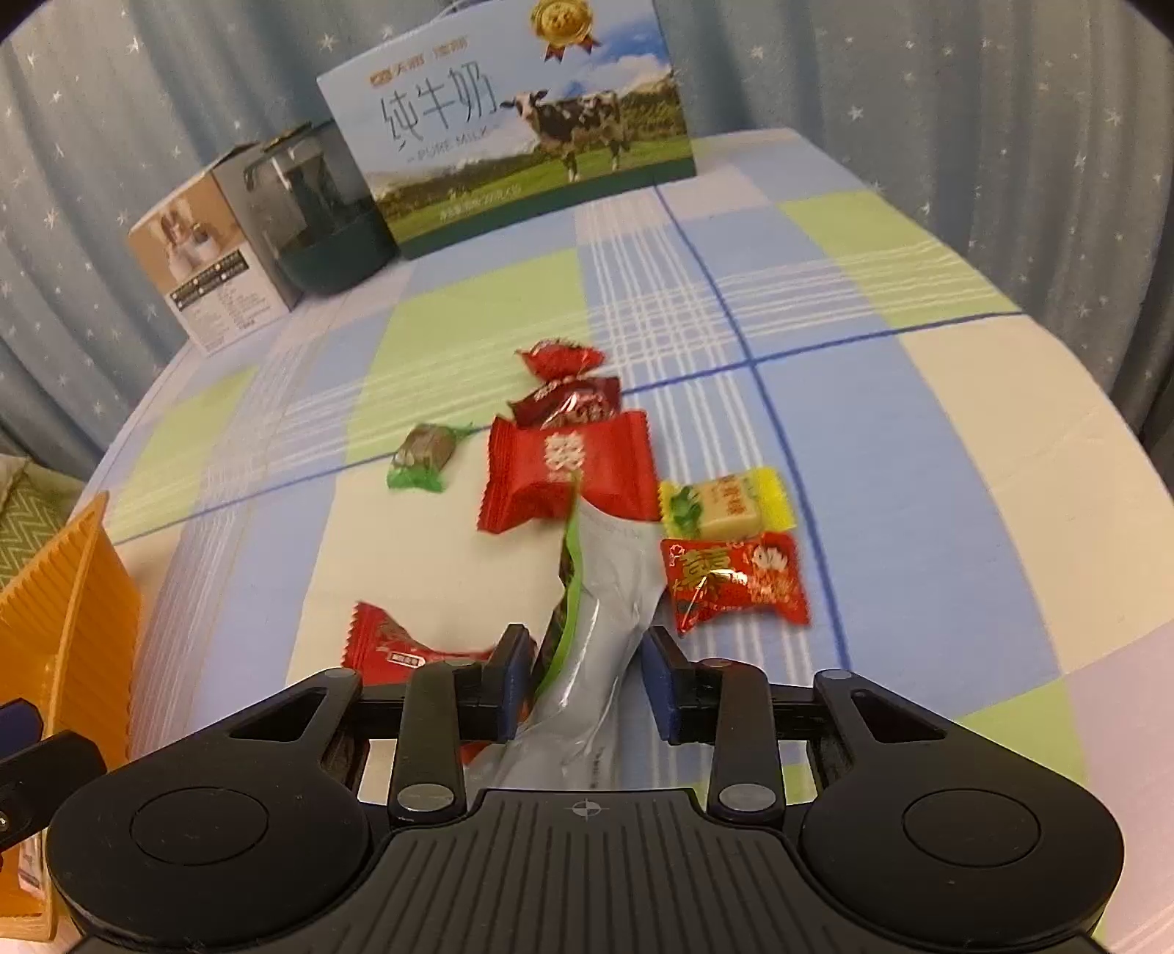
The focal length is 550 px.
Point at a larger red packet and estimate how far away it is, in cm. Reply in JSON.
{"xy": [536, 468], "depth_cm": 20.4}
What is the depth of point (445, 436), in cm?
25.7
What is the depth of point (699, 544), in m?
0.178
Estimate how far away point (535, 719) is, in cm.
12.9
